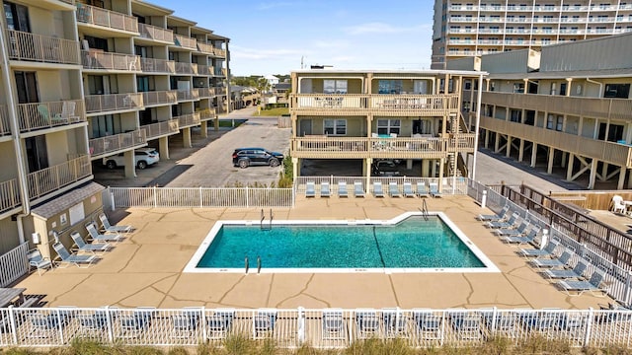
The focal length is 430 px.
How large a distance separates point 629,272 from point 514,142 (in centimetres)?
3357

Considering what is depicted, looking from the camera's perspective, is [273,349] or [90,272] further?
[90,272]

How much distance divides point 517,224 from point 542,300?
23.5 ft

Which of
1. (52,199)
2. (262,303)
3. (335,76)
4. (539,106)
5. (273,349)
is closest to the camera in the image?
(273,349)

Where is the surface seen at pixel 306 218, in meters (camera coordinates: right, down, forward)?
(-0.51, 2.21, 23.00)

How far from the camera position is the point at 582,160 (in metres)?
30.3

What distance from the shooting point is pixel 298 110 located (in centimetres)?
2772

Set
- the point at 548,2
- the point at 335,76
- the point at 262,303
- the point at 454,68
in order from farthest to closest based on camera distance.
the point at 548,2 > the point at 454,68 > the point at 335,76 > the point at 262,303

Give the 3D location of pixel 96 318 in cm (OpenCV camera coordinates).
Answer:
(-609, 390, 1184)

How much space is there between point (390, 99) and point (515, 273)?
47.3ft

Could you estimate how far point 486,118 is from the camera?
45062 millimetres

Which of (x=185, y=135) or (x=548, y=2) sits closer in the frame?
(x=185, y=135)

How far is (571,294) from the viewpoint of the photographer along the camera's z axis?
48.5 ft

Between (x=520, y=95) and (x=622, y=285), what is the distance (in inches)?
1071

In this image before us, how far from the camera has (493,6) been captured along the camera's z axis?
71875mm

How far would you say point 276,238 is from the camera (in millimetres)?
20891

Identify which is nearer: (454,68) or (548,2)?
(454,68)

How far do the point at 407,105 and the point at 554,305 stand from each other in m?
16.4

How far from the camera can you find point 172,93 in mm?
38156

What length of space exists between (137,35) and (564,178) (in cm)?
3311

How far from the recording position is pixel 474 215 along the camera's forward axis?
77.2 ft

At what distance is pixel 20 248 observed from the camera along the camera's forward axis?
15.9 metres

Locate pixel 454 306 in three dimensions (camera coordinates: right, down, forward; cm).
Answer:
(455, 422, 1400)
